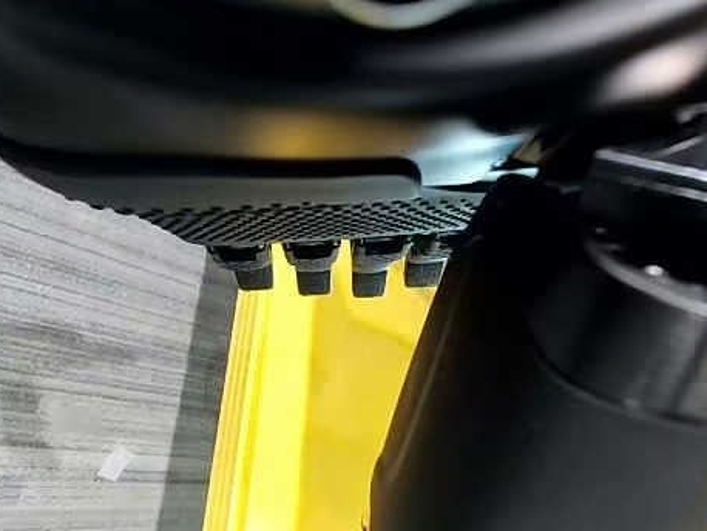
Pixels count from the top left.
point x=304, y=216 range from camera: 9 centimetres
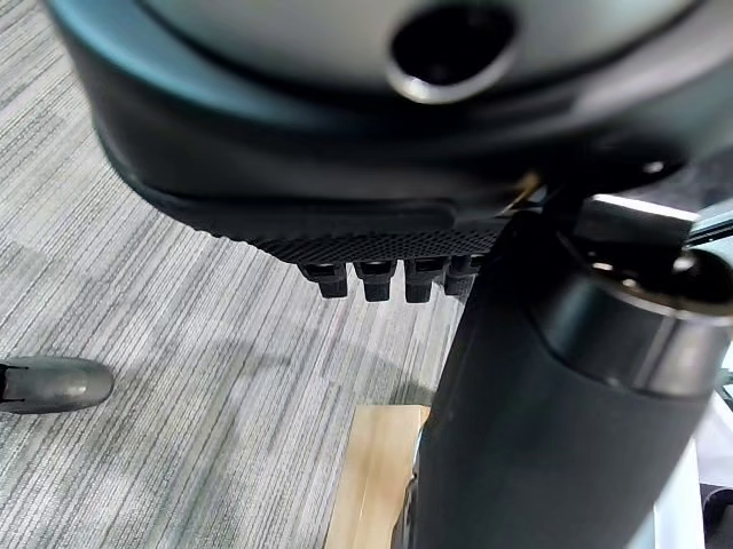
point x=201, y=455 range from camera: 50 centimetres
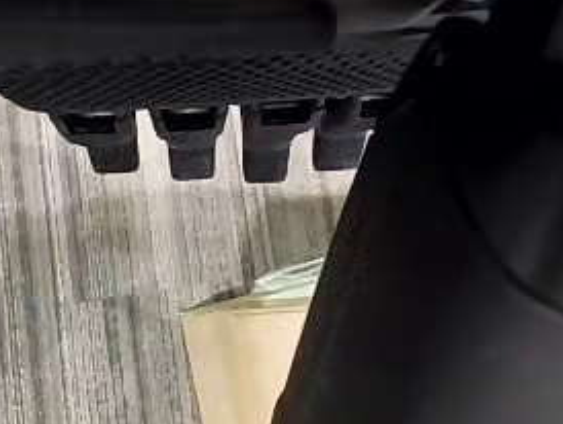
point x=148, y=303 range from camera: 53 centimetres
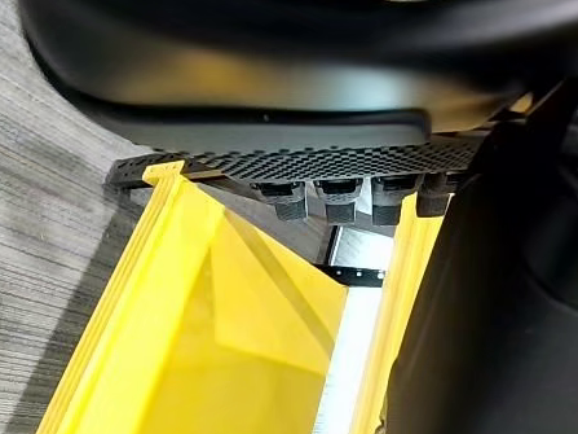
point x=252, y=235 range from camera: 67 centimetres
